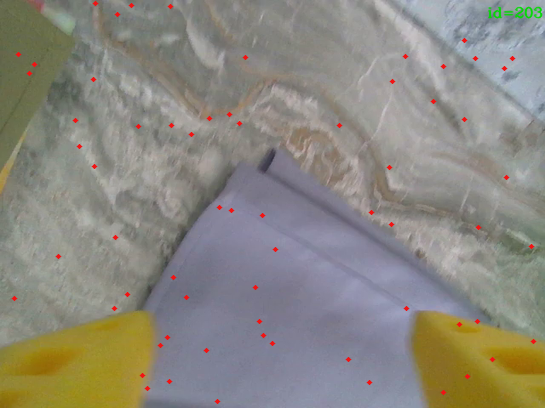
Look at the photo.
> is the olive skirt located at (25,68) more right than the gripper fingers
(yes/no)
no
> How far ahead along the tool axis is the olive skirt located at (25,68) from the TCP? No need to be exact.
approximately 0.07 m
